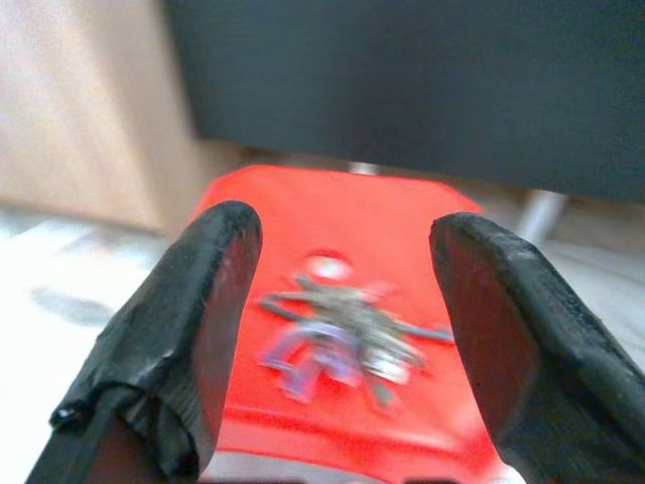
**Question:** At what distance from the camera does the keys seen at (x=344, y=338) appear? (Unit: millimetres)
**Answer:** 252 mm

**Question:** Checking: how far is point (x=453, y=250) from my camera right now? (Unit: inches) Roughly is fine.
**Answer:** 4 in

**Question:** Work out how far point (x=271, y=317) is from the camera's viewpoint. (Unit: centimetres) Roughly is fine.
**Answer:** 27 cm

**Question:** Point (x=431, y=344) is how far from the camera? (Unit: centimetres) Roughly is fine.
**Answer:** 26 cm

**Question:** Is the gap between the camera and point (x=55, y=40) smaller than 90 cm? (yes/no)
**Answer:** yes

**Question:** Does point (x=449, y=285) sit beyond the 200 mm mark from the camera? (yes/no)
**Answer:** no

